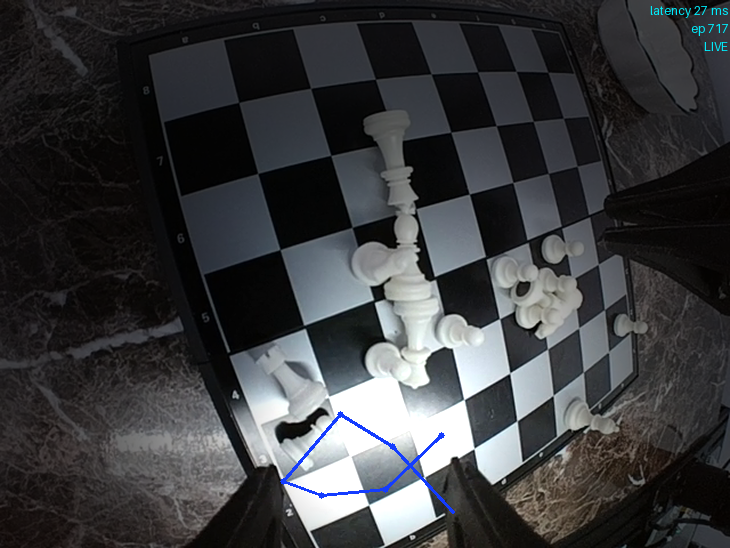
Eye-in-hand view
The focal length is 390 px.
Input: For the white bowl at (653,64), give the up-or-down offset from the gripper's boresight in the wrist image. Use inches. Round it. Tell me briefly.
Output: Jog 6 inches up.
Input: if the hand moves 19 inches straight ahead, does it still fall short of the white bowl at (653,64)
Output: no
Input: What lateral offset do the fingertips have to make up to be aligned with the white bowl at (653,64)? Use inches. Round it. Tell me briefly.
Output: Estimate: 9 inches right.
